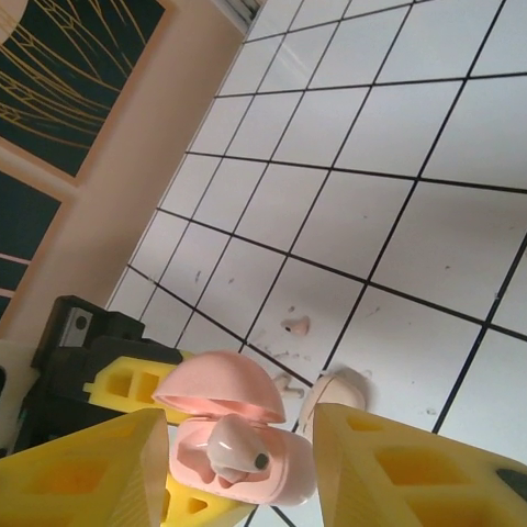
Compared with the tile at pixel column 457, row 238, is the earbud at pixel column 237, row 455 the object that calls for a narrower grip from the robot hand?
yes

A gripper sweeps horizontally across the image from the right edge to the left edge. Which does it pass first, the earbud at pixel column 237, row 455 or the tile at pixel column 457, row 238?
the tile

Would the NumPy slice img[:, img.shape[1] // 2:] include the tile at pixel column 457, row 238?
yes

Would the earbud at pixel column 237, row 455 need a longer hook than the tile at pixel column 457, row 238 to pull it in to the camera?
no

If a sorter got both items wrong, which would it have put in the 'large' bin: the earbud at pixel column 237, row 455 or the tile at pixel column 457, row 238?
the earbud

